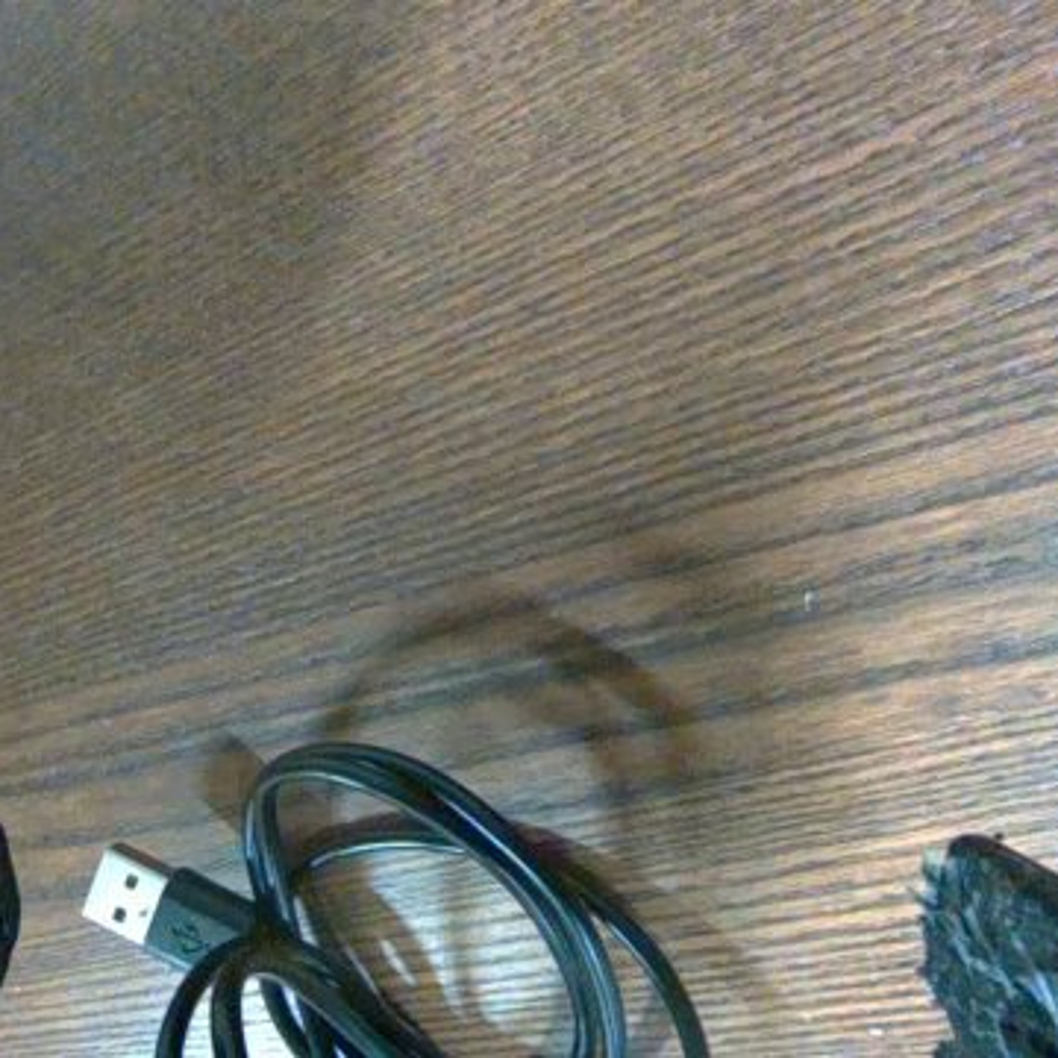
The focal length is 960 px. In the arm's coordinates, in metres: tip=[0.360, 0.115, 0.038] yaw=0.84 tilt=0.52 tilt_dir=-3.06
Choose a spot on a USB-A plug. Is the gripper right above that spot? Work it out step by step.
USB-A plug: at (174, 912)
Going straight down, the gripper lands at: (608, 747)
Gap right in the picture ≈ -0.066 m
Gap up in the picture ≈ -0.031 m
Picture right, in the arm's axes = (cos(yaw), sin(yaw)) = (cos(0.84), sin(0.84)) = (0.667, 0.745)
Picture up, in the arm's axes = (-sin(yaw), cos(yaw)) = (-0.745, 0.667)
Move = gap right * picture right + gap up * picture up = -0.066 * (0.667, 0.745) + (-0.031) * (-0.745, 0.667) = (-0.021, -0.070) m
Target = tip + move = (0.360, 0.115) + (-0.021, -0.070) = (0.339, 0.045) m
Distance to move = sqrt((-0.021)^2 + (-0.070)^2) = 0.073 m
Lined up (within 0.02 m)? 0.073 >= 0.02, so no
